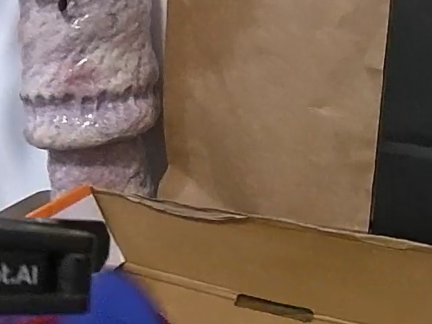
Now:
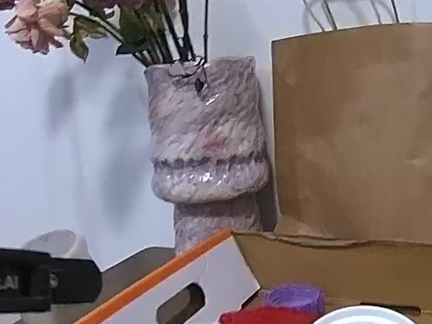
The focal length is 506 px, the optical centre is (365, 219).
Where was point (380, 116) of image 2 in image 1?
[284, 47]
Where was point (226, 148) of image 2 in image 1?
[94, 81]
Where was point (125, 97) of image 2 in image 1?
hidden
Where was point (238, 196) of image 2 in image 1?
[110, 142]
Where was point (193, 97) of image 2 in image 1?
[57, 18]
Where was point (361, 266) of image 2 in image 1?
[239, 250]
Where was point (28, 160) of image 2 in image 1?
out of view
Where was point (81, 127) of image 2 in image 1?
out of view
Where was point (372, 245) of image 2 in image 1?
[252, 223]
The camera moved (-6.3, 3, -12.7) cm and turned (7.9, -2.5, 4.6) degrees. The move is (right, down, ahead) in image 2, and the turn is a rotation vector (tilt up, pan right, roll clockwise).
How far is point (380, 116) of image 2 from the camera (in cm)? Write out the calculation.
Match in image 1: (284, 47)
Lens distortion: too large to triangulate
Depth ~ 47.6 cm
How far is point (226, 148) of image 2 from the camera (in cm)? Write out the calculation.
Match in image 1: (94, 81)
Lens distortion: too large to triangulate
Depth ~ 49.4 cm
